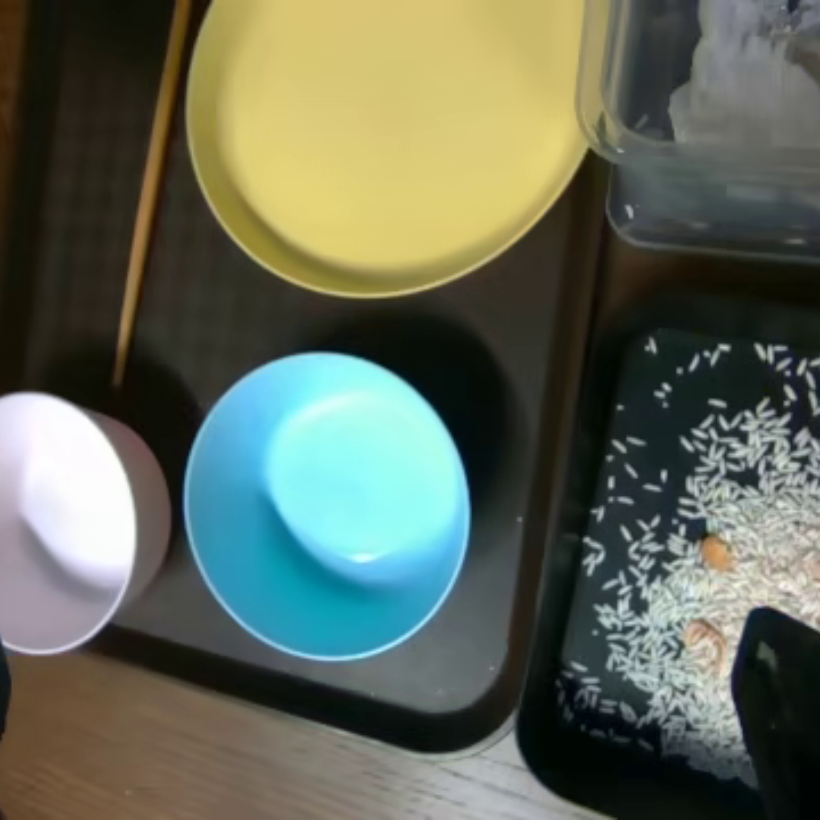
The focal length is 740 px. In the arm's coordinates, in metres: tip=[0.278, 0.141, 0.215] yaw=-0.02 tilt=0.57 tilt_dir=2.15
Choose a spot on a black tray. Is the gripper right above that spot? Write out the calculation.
Black tray: at (481, 340)
Going straight down, the gripper lands at: (541, 512)
Error right in the image ≈ -0.025 m
Error up in the image ≈ 0.071 m
Image right, in the arm's axes = (cos(yaw), sin(yaw)) = (cos(-0.02), sin(-0.02)) = (1.000, -0.020)
Image up, in the arm's axes = (-sin(yaw), cos(yaw)) = (0.020, 1.000)
Move = error right × image right + error up × image up = -0.025 × (1.000, -0.020) + 0.071 × (0.020, 1.000) = (-0.024, 0.071) m
New position = tip + move = (0.278, 0.141) + (-0.024, 0.071) = (0.254, 0.212) m
Distance to move = √((-0.024)² + 0.071²) = 0.075 m
Lined up (within 0.02 m)? 0.075 ≥ 0.02, so no
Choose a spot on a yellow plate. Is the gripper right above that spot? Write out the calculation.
Yellow plate: at (390, 144)
Going straight down, the gripper lands at: (541, 512)
Error right in the image ≈ -0.064 m
Error up in the image ≈ 0.159 m
Image right, in the arm's axes = (cos(yaw), sin(yaw)) = (cos(-0.02), sin(-0.02)) = (1.000, -0.020)
Image up, in the arm's axes = (-sin(yaw), cos(yaw)) = (0.020, 1.000)
Move = error right × image right + error up × image up = -0.064 × (1.000, -0.020) + 0.159 × (0.020, 1.000) = (-0.061, 0.160) m
New position = tip + move = (0.278, 0.141) + (-0.061, 0.160) = (0.217, 0.301) m
Distance to move = √((-0.061)² + 0.160²) = 0.171 m
Lined up (within 0.02 m)? 0.171 ≥ 0.02, so no
